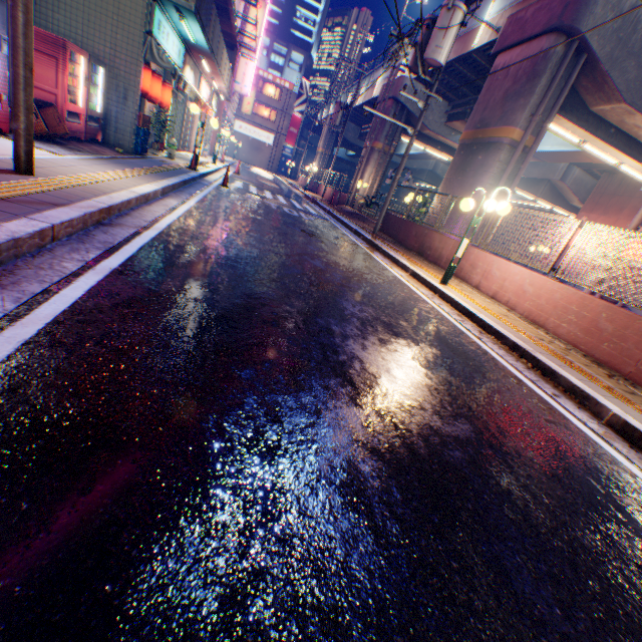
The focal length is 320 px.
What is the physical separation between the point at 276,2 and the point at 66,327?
90197mm

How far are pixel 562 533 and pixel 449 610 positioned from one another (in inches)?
45.6

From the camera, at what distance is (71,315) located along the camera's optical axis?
2.29m

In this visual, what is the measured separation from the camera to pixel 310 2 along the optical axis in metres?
65.8

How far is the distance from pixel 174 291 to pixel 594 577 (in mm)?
3708

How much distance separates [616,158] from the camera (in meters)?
14.1

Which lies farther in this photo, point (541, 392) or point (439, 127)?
point (439, 127)

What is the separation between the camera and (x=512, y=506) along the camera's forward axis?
6.82 ft

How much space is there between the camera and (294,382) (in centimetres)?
248

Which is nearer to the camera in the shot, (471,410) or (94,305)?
(94,305)

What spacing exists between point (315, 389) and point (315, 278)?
3.10m

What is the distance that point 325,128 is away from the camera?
140 feet

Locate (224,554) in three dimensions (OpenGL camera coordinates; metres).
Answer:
(-0.39, -0.93, -1.28)

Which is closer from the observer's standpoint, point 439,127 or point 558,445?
point 558,445

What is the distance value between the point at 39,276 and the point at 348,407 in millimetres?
2672

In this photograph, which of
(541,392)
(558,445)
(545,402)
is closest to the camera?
(558,445)

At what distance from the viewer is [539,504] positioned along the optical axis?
2.19 m

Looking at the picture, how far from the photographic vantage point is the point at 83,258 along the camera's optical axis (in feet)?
10.2

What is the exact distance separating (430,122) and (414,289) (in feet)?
70.7

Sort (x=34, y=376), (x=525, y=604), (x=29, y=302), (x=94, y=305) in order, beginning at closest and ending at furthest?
(x=525, y=604), (x=34, y=376), (x=29, y=302), (x=94, y=305)

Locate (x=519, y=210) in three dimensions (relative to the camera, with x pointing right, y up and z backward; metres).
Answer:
(5.00, 2.80, -8.10)

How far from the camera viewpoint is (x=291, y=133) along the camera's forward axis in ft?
172

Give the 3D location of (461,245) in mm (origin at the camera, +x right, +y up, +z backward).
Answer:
(3295, 1770, -7504)
